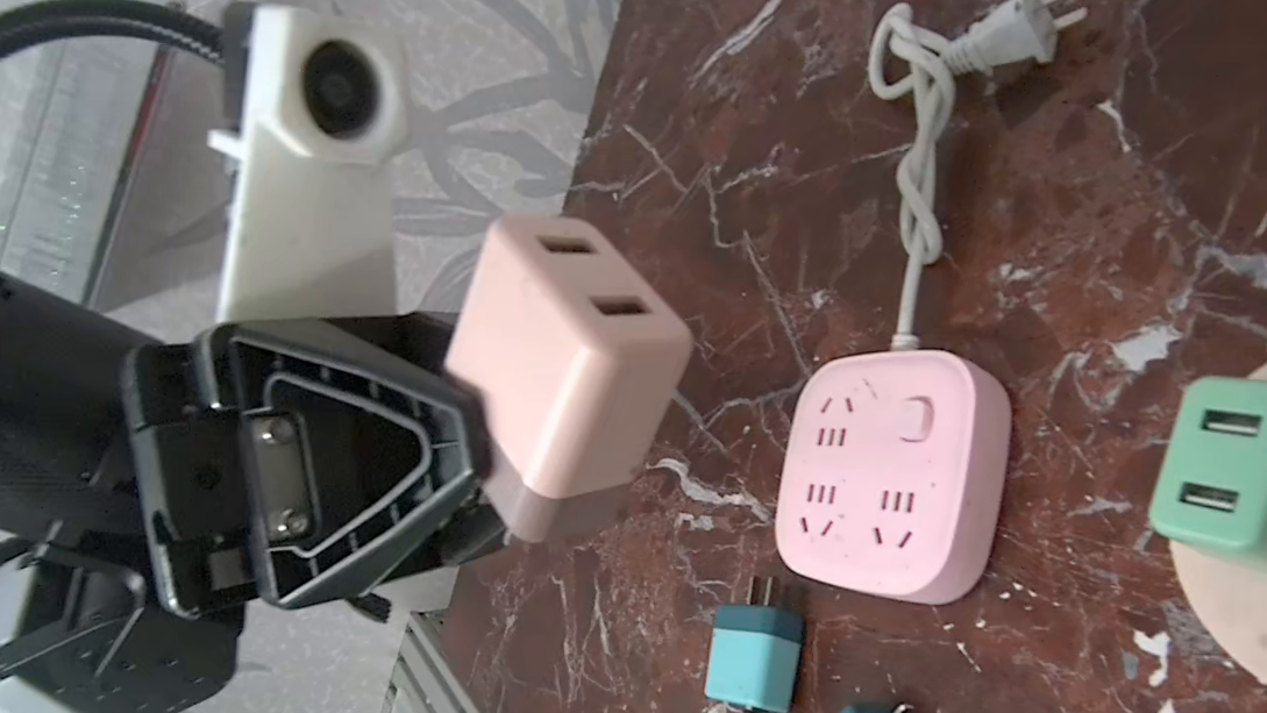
Q1. How wide do my fingers need to spread to hold the pink rounded-square power strip at pixel (899, 441)? Measure in cm. Digits only.
A1. 9.9

Q2. Tell me the distance between the white plug at pixel (1016, 34) and the pink rounded-square power strip at pixel (899, 441). Measure in cm. Digits only.
A2. 17.1

Q3. What distance separates the white plug at pixel (1016, 34) from the camera? Measure in cm. Digits only.
A3. 33.5

